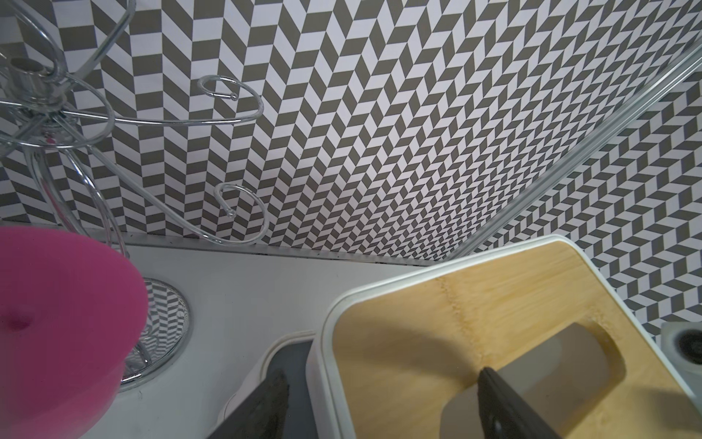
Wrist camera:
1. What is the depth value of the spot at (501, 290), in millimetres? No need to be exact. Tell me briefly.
It's 146 mm away.
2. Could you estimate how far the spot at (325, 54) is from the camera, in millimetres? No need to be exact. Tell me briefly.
310 mm.
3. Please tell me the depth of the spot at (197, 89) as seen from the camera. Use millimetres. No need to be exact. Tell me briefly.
Somewhere near 299 mm.
